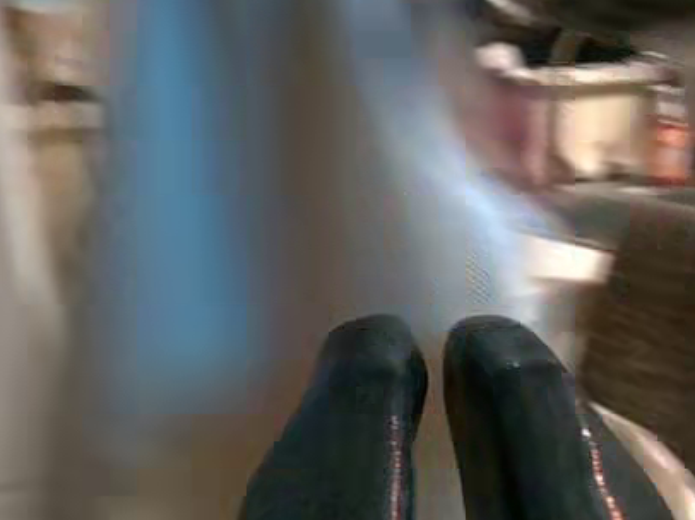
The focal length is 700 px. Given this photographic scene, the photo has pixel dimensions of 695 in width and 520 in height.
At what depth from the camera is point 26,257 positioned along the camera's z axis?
1.014 ft

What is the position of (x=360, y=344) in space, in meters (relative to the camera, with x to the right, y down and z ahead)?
(0.002, 0.010, 0.083)

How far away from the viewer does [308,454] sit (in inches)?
2.55

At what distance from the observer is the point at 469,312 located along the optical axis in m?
0.104

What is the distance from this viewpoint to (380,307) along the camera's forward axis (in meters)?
0.108

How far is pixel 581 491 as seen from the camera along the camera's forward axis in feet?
0.197

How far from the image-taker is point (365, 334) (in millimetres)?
86

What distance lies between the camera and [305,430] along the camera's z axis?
0.069m

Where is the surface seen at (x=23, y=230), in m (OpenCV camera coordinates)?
(-0.143, -0.013, 0.308)

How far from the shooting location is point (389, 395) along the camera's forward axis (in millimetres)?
73

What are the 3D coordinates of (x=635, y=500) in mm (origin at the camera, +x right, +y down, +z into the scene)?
(26, 22, 60)

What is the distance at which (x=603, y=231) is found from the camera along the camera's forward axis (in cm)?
79.1
